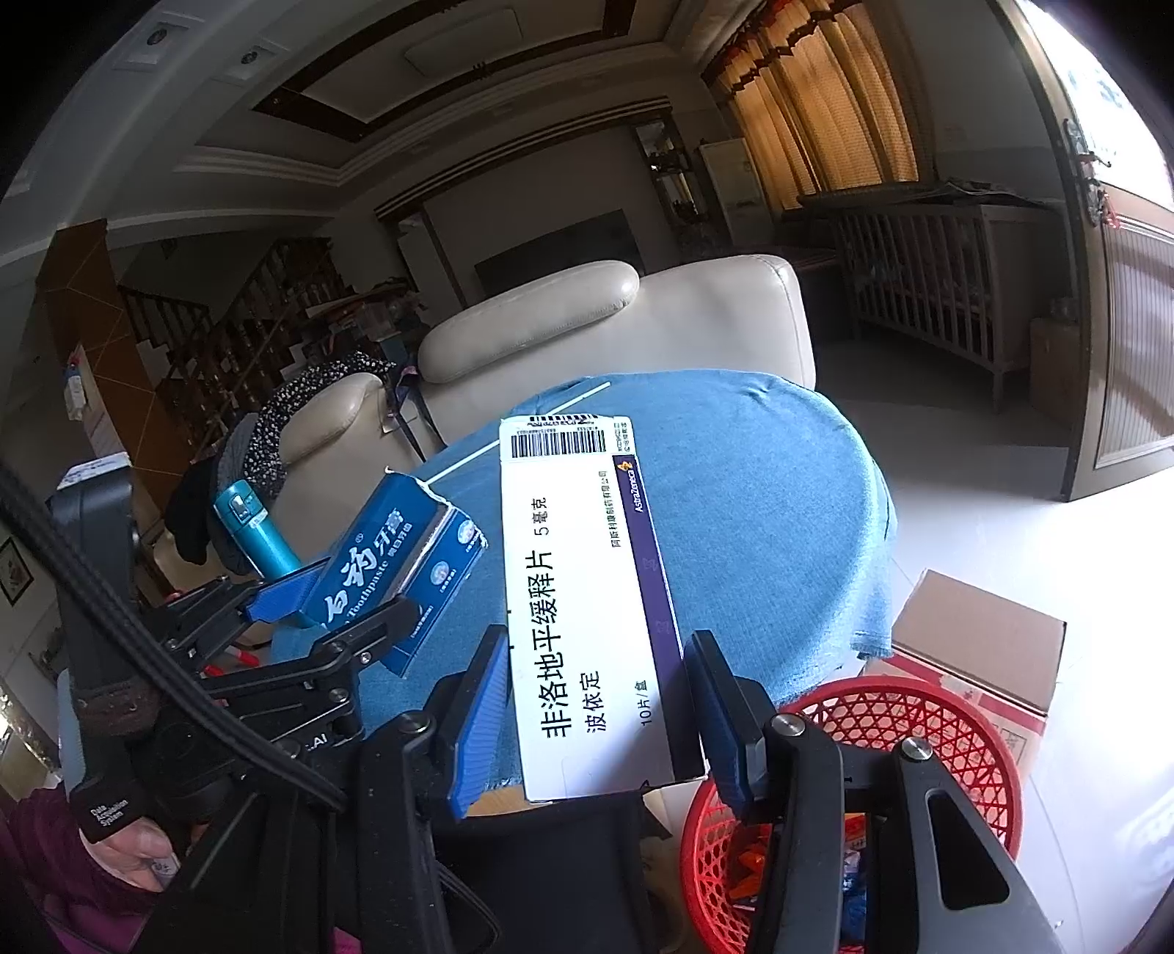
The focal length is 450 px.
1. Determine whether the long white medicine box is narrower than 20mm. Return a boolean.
False
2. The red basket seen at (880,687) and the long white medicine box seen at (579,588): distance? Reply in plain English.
Around 279mm, point to point.
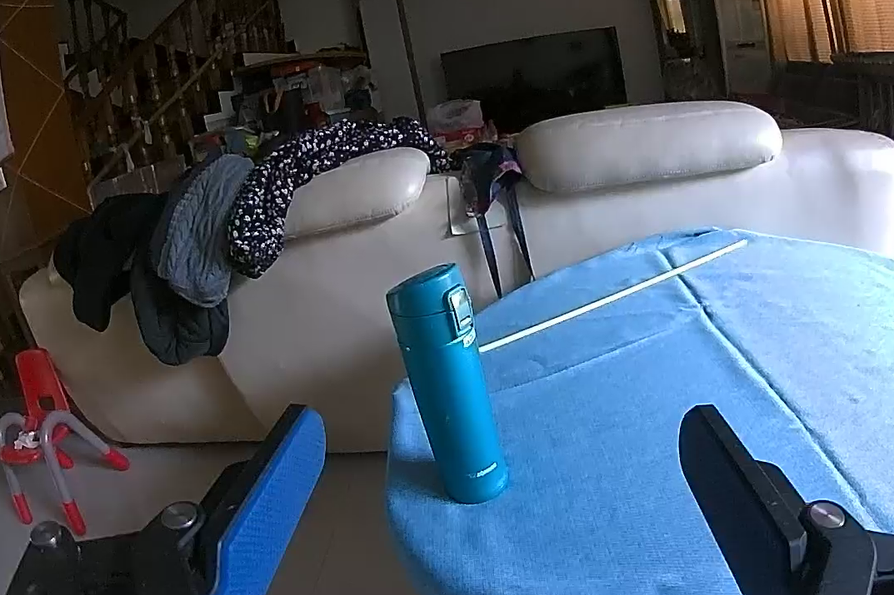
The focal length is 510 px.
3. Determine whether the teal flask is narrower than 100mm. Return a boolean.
True
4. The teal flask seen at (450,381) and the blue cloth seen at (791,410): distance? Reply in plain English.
Around 360mm, point to point.
